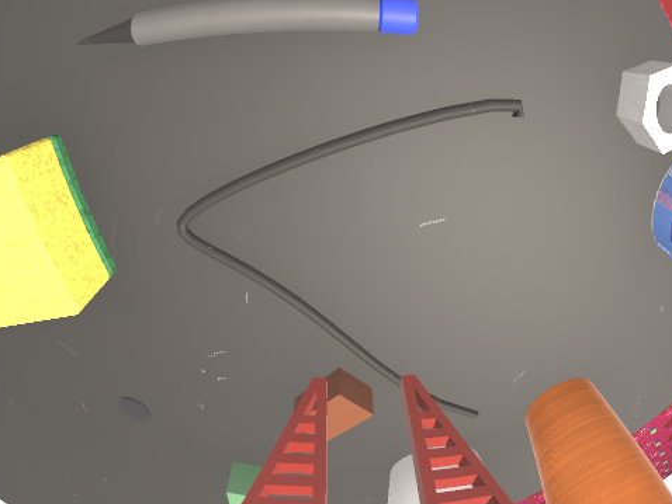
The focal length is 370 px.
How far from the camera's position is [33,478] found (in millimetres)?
311

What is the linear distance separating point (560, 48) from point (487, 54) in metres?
0.03

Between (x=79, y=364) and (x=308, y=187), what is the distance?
0.595ft

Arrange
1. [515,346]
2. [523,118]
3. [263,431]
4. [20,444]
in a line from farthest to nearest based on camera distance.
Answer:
[20,444] → [263,431] → [515,346] → [523,118]

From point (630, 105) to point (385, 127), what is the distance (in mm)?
97

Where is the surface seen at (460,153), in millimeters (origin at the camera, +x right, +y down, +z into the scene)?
(44, -35, 124)

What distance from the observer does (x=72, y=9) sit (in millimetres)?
97

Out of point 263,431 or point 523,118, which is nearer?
point 523,118

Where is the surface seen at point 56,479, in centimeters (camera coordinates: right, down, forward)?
(-32.8, 26.7, 29.3)

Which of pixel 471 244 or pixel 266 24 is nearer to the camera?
pixel 266 24

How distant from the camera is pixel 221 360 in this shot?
17.4 centimetres

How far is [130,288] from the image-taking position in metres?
0.15

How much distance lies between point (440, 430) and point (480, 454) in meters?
0.15

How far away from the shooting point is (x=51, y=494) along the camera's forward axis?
33.2cm

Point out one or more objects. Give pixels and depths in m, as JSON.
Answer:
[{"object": "sponge", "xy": [38, 237], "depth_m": 0.105}, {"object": "cup", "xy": [592, 458], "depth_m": 0.131}, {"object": "nut", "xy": [671, 105], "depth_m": 0.101}, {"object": "cube", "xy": [241, 482], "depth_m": 0.208}, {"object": "block", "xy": [345, 402], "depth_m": 0.160}, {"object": "marker", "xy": [265, 17], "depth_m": 0.094}]

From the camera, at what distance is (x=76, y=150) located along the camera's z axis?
12.5 centimetres

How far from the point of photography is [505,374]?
6.95 inches

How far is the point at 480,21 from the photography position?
0.10 m
